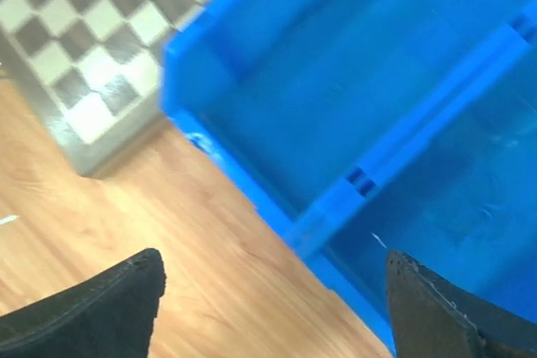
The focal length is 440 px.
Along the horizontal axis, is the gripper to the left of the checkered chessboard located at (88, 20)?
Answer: Nope.
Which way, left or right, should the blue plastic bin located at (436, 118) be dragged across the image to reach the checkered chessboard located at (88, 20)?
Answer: left
